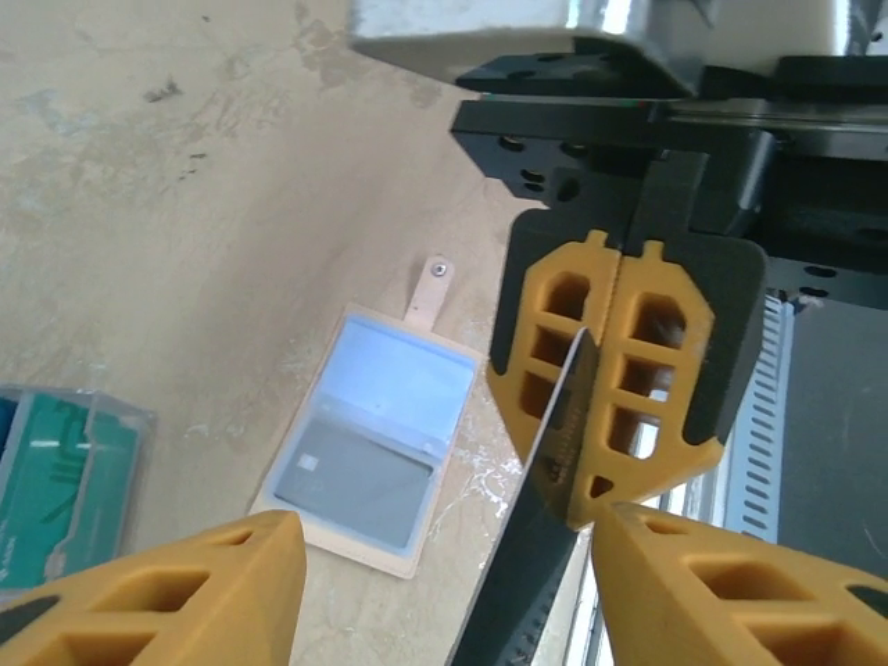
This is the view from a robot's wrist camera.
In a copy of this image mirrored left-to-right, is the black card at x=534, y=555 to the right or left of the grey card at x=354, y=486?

left

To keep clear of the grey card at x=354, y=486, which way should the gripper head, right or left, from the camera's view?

right

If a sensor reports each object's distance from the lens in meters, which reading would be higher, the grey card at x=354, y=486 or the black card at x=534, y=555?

the grey card

